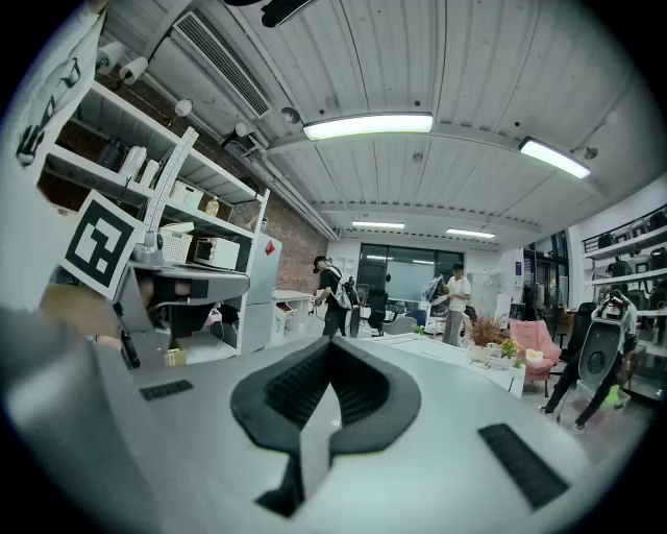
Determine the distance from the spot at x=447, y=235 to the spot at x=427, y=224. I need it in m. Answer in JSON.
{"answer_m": 0.96}
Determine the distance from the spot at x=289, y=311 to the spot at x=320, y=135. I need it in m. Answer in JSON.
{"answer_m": 2.24}
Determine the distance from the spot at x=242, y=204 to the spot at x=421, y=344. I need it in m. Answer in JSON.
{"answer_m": 2.58}
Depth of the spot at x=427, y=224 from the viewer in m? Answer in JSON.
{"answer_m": 3.66}
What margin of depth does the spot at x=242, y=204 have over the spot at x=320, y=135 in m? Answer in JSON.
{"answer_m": 0.71}
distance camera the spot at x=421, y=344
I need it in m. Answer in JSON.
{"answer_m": 0.83}
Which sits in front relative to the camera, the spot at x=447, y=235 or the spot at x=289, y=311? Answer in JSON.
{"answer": "spot at x=289, y=311"}
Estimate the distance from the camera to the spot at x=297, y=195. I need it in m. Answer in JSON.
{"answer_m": 2.64}
